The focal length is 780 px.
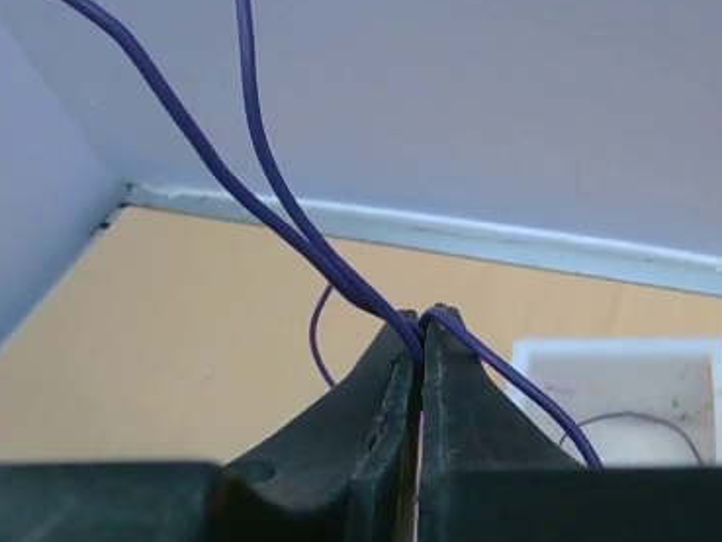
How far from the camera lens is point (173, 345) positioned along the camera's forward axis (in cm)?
64.9

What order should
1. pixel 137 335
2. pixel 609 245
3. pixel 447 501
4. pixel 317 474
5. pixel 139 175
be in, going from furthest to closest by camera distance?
pixel 139 175 → pixel 137 335 → pixel 609 245 → pixel 317 474 → pixel 447 501

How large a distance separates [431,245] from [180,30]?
0.261 metres

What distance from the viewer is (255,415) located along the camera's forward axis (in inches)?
22.62

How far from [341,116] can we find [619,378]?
0.299 m

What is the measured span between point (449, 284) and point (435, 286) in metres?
0.011

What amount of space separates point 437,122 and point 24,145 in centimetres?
41.7

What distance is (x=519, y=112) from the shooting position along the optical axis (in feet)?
1.709

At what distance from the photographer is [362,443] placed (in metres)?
0.086

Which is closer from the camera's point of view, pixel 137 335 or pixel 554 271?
pixel 554 271

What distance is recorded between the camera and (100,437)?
60.8 centimetres

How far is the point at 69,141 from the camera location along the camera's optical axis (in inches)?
31.33

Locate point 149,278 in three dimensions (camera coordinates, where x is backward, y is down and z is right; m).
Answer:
(-0.715, 0.006, -0.186)

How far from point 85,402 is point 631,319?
1.386 ft

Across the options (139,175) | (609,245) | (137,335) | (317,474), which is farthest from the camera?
(139,175)

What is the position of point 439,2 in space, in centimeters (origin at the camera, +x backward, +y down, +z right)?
(-47.9, -17.0, 5.0)

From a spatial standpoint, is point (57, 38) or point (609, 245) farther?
point (57, 38)

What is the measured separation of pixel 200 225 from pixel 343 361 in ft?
0.789

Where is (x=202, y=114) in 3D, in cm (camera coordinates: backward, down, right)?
(-69.0, -13.8, -13.7)

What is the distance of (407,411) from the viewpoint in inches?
3.87

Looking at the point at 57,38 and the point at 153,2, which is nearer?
the point at 153,2

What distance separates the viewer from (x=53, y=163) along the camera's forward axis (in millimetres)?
785

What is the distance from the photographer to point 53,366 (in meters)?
0.676
